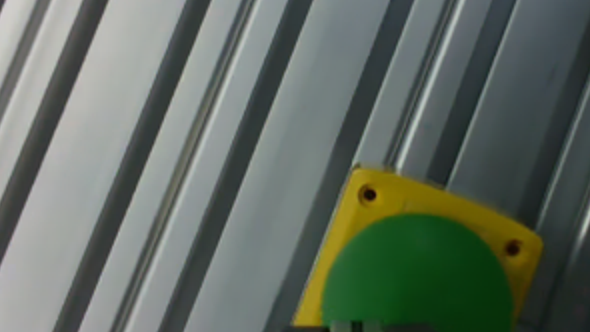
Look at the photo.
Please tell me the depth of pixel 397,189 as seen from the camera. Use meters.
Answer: approximately 0.300 m
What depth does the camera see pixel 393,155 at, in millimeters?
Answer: approximately 368 mm
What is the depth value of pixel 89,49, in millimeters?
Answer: approximately 380 mm
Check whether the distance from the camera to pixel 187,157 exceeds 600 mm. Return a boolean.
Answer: false
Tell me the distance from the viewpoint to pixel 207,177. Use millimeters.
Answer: approximately 376 mm
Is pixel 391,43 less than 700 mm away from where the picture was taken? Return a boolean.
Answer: true
